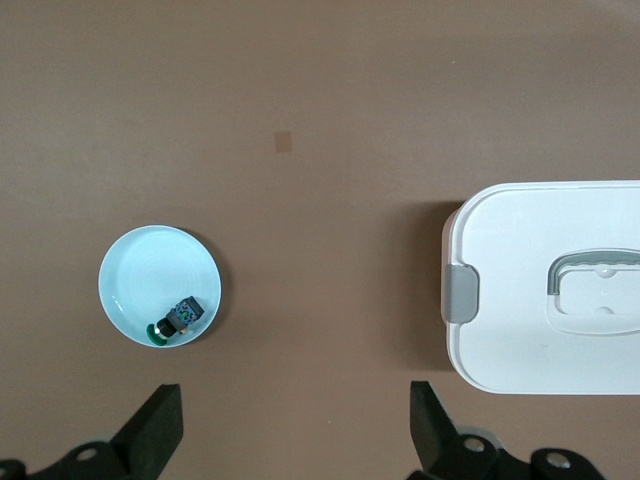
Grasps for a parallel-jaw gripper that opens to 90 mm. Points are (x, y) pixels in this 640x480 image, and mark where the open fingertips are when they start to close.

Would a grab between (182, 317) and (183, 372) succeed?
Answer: No

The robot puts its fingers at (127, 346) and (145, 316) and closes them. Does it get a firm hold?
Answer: Yes

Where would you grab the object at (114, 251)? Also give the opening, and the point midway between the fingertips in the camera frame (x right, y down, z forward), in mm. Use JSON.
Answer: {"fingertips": [[170, 302], [192, 345]], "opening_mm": 75, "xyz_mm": [-216, 121, 587]}

